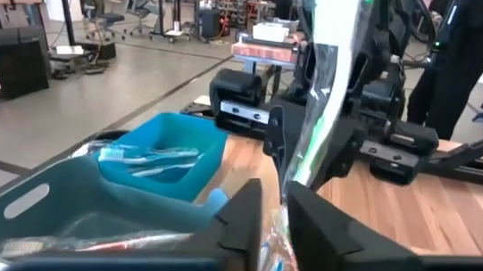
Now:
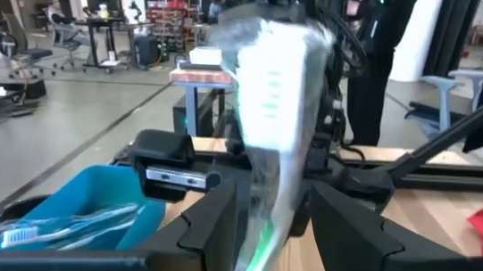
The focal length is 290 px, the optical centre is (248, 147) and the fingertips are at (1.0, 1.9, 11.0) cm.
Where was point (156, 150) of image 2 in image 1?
[234, 83]
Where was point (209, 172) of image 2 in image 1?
[272, 107]
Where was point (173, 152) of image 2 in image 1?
[247, 87]
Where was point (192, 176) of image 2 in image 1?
[258, 112]
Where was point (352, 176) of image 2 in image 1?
[399, 126]
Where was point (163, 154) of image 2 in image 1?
[238, 88]
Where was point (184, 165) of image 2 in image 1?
[252, 103]
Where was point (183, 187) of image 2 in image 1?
[248, 122]
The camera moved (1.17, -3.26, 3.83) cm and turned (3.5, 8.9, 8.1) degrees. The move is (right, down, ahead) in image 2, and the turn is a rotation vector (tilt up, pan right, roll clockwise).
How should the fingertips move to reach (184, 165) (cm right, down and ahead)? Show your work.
Same point in image 1: (252, 103)
Lens distortion: small
Without the rotation = (252, 103) rotated by (-3.5, -8.9, -8.1) degrees = (202, 124)
Disparity in y = 124 - 165 = -41 px
Pixels from centre = 124 - 147 = -23 px
Depth = (focal length * move down - pixels from centre * move ahead) / disparity = (290 * (-3.26) - (-23) * 3.83) / (-41) = (-945.4 - (-88.09)) / (-41) = -857.31 / (-41) = 20.9 cm
Right of the camera = (x - centre x) * depth / focal length = (184 - 248) * 20.9 / 290 = -4.6 cm
Down from the camera = (y - centre y) * depth / focal length = (165 - 147) * 20.9 / 290 = 1.3 cm
From the fingertips = (right, down, depth) - fingertips = (-4.6, 1.3, 20.9) - (1.0, 1.9, 11.0) = (-5.6, -0.6, 9.9) cm
Between the fingers? no
